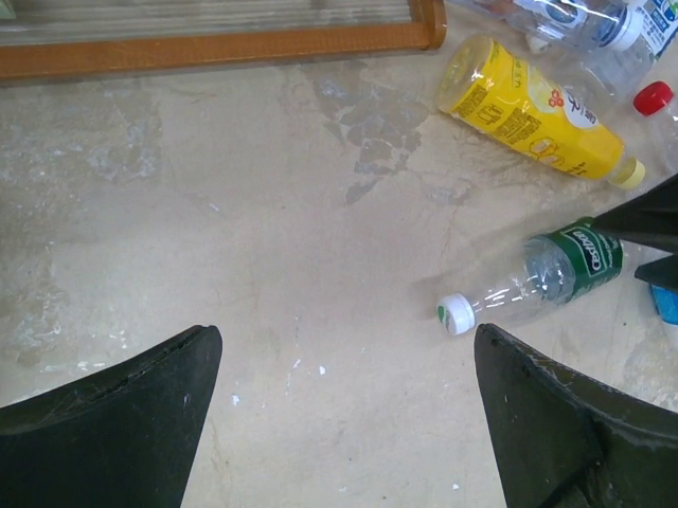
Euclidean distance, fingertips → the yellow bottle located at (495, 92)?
roughly 0.280 metres
